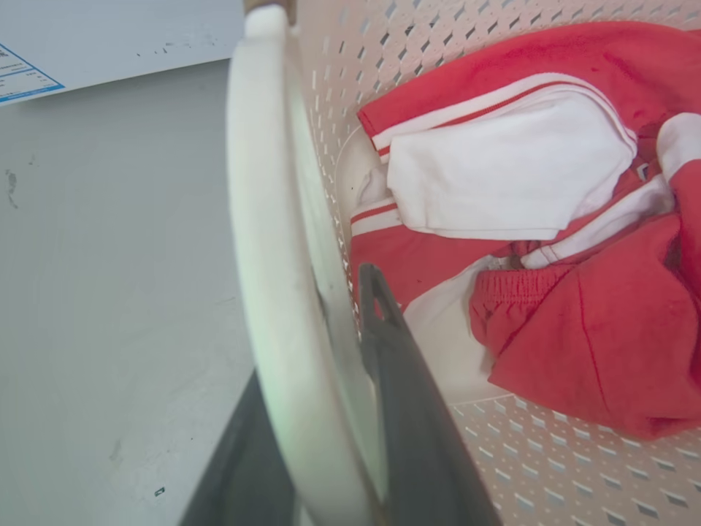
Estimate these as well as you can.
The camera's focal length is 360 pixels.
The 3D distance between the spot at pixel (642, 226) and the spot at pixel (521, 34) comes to 127 mm.
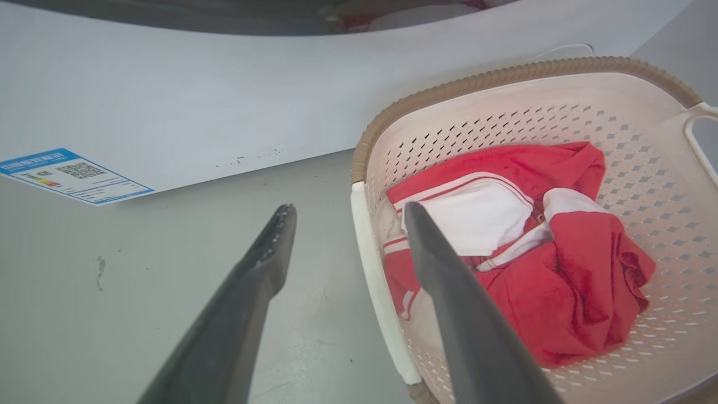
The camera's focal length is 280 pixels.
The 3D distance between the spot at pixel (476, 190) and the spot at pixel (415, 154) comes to 80 mm.
